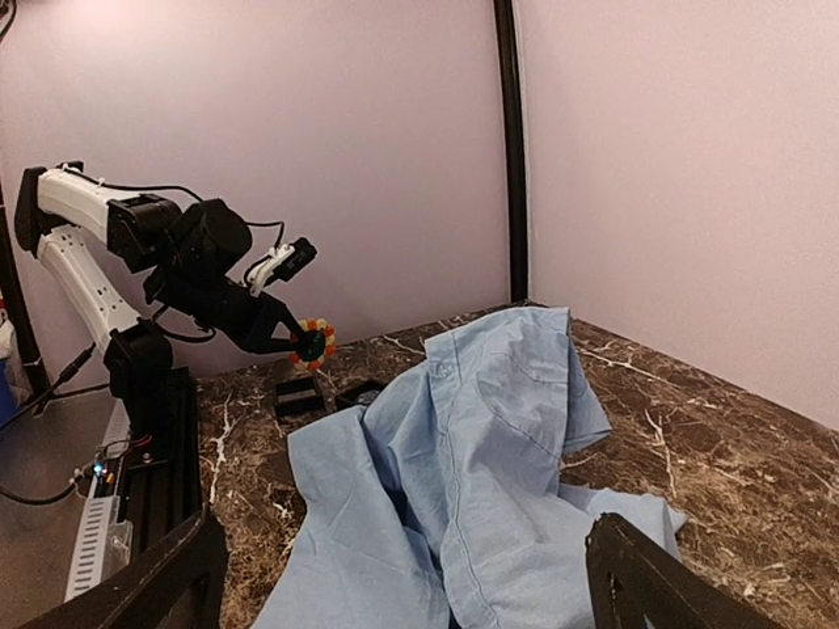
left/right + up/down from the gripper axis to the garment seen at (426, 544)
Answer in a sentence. Shift it 1.4 centimeters to the right and 21.2 centimeters down.
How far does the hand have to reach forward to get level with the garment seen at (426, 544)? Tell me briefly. About 15.0 centimeters.
